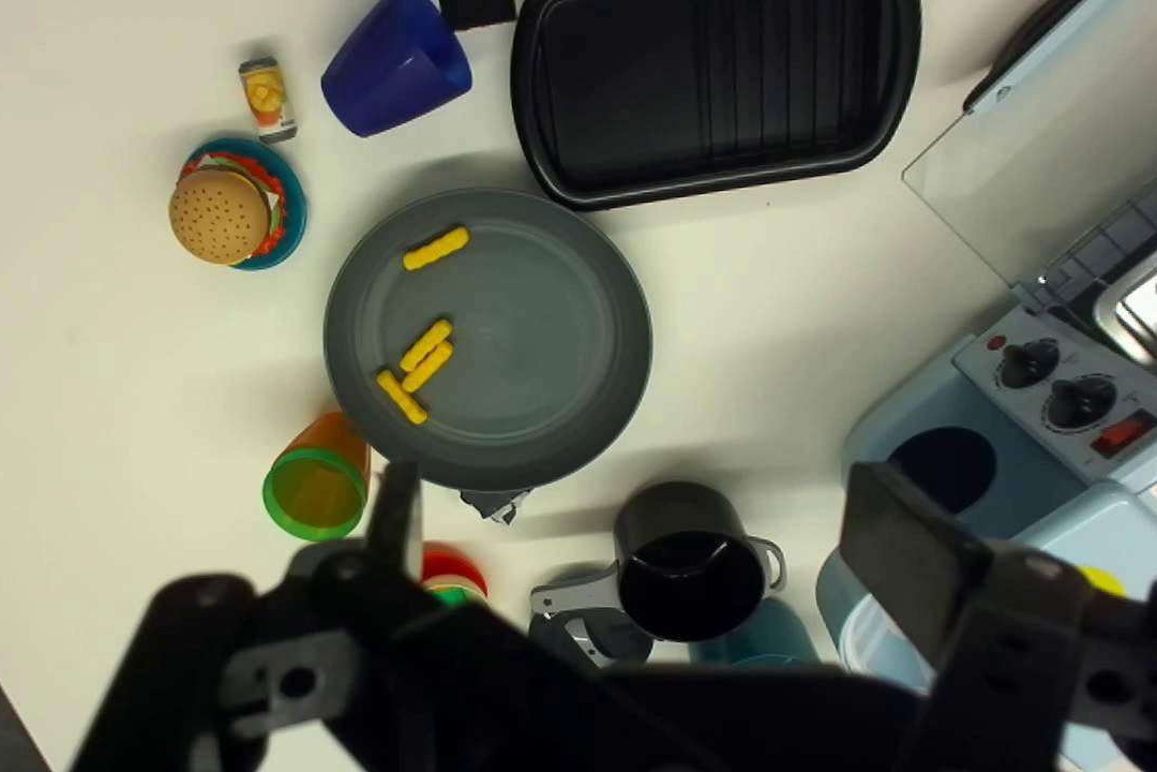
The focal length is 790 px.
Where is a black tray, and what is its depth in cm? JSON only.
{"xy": [720, 95], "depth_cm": 54.4}
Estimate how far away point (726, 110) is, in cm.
54.8
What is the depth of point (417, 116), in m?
0.53
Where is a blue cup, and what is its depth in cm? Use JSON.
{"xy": [384, 70], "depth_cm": 49.0}
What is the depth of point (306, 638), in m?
0.11
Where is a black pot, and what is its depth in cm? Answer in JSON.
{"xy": [677, 508], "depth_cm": 64.5}
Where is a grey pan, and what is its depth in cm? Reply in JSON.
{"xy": [539, 331], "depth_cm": 62.5}
